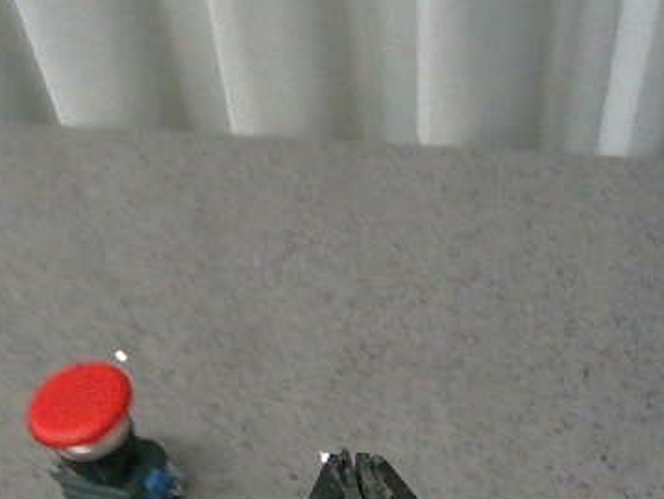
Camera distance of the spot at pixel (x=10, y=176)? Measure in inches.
around 21.6in
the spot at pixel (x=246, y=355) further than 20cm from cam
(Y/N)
Y
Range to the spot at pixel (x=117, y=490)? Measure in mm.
around 262mm
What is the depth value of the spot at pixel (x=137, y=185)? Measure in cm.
around 52.2cm
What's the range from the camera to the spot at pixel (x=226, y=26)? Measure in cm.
around 51.9cm
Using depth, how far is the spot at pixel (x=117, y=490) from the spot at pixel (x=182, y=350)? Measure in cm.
around 12.4cm
